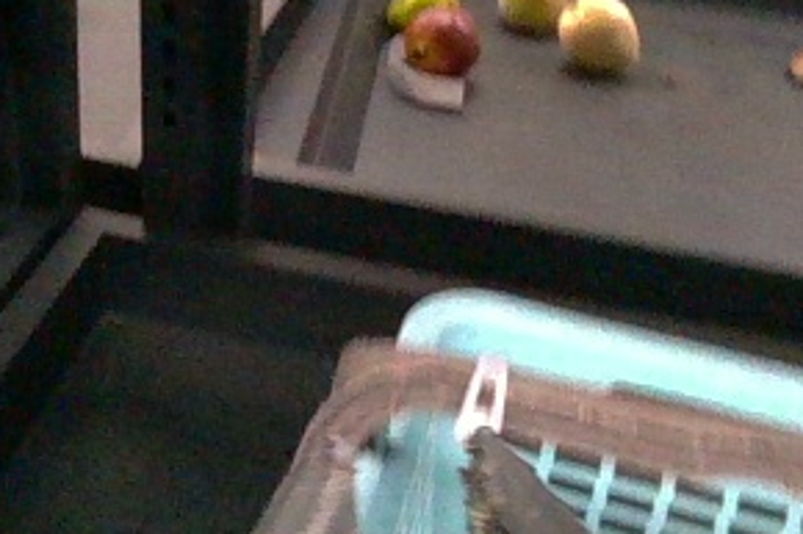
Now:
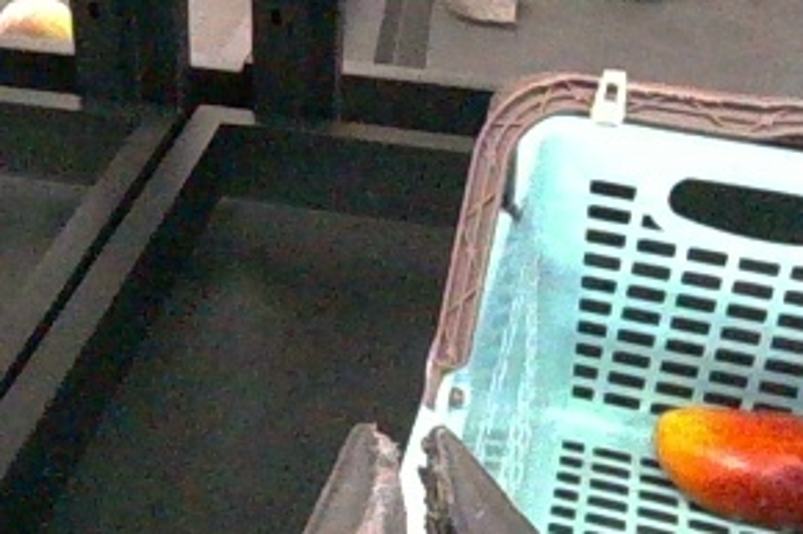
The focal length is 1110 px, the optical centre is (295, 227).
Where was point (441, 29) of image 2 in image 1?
[380, 113]
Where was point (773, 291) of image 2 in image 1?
[715, 523]
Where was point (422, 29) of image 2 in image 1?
[357, 114]
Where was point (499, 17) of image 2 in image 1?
[445, 102]
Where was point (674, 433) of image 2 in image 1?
out of view
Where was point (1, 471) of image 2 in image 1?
out of view
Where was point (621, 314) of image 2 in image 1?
hidden
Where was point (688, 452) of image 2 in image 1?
out of view
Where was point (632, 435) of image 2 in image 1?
out of view
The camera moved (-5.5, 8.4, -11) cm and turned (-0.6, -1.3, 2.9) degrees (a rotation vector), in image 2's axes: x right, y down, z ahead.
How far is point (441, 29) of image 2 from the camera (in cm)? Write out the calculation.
Match in image 1: (380, 113)
Lens distortion: small
Corrected for the turn = (380, 113) rotated by (0.6, 1.3, -2.9) degrees = (399, 96)
Parallax in y = 96 - 29 = 67 px
Pixels from centre = 96 - 227 = -131 px
Depth = (focal length * move down - pixels from centre * move ahead) / parallax = (1110 * 8.4 - (-131) * (-11)) / 67 = (9324 - 1441) / 67 = 7883 / 67 = 117.7 cm
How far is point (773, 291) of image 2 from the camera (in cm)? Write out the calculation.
Match in image 1: (715, 523)
Lens distortion: small
Corrected for the turn = (715, 523) rotated by (0.6, 1.3, -2.9) degrees = (757, 491)
Parallax in y = 491 - 291 = 200 px
Pixels from centre = 491 - 227 = 264 px
Depth = (focal length * move down - pixels from centre * move ahead) / parallax = (1110 * 8.4 - 264 * (-11)) / 200 = (9324 - (-2904)) / 200 = 12228 / 200 = 61.1 cm
